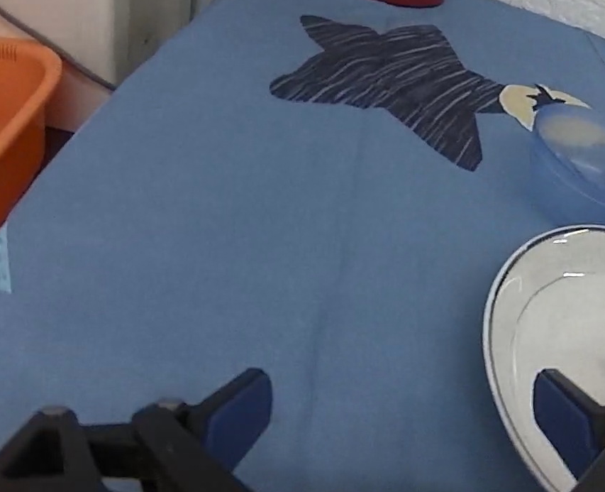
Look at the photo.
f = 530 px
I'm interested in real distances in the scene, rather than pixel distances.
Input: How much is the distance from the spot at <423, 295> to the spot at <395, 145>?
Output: About 11.8 centimetres.
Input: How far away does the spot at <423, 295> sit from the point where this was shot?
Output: About 24.2 centimetres.
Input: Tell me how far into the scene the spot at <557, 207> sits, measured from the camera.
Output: About 28.6 centimetres.
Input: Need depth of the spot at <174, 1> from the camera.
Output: About 62.5 centimetres.
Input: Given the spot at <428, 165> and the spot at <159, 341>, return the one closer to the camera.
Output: The spot at <159, 341>.
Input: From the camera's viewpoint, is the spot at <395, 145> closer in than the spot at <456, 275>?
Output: No.
